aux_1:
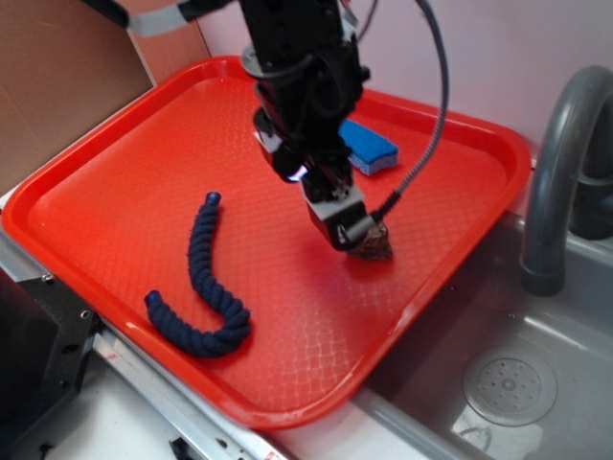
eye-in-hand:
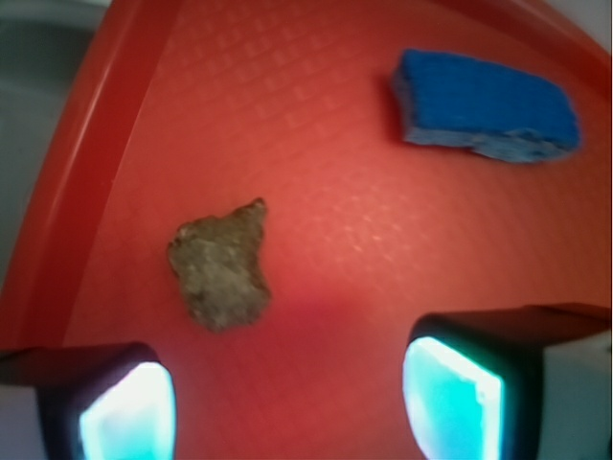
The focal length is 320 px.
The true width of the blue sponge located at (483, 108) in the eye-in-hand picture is 3.2 cm.
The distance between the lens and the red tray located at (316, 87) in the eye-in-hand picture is 11.5 cm.
